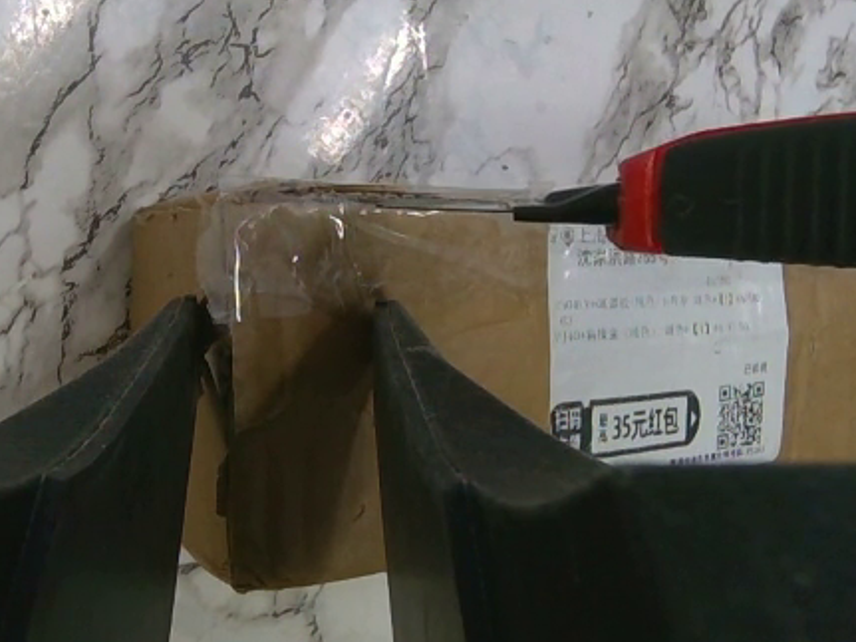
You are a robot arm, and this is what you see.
Should the end effector go left or right so it's aligned with the white label? Use a full sentence.
Relative to the gripper, the white label is on the right.
Tell me whether the red-and-black utility knife is left or right of the end effector. Use a full sentence.
The red-and-black utility knife lies to the gripper's right.
Along the approach direction, how far is the white label past the fingertips? I need it in centimetres. Use a full sentence.
The white label lies ahead of the gripper tips, along the gripper axis, by 1.1 cm.
Could you estimate how far the red-and-black utility knife is from the camera? I need it in centimetres. Use a full sentence.
Seen from the camera, the red-and-black utility knife lies at a depth of 8.3 cm.
